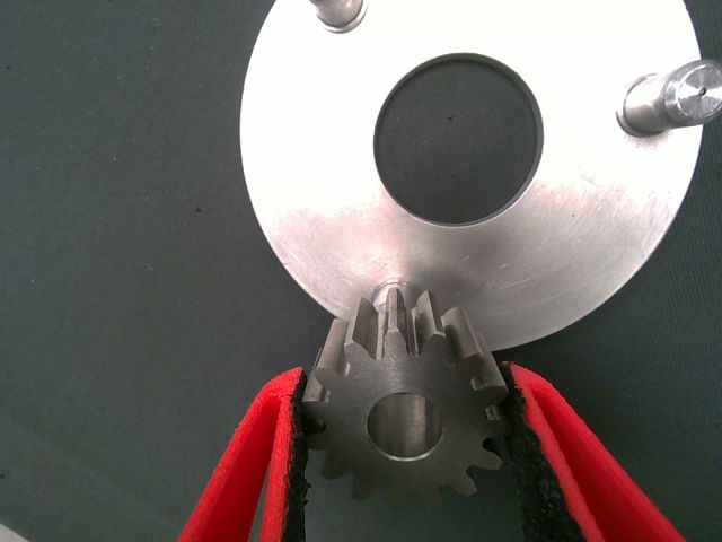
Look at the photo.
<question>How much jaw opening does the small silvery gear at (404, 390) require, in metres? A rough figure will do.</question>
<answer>roughly 0.04 m</answer>
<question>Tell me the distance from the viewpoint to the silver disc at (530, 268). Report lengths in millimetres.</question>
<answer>roughly 137 mm</answer>
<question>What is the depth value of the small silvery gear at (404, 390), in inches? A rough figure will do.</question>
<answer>roughly 3 in</answer>
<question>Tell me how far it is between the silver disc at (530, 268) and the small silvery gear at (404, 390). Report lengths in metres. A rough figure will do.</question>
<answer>roughly 0.07 m</answer>
